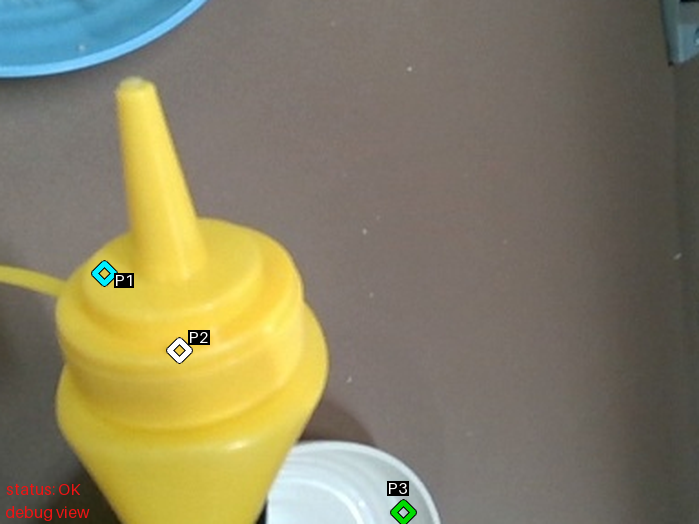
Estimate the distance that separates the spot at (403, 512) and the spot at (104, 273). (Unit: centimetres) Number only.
28.4
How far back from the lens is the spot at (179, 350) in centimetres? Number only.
9.3
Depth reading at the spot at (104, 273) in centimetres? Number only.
9.9
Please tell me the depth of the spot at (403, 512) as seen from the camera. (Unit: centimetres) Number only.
35.0
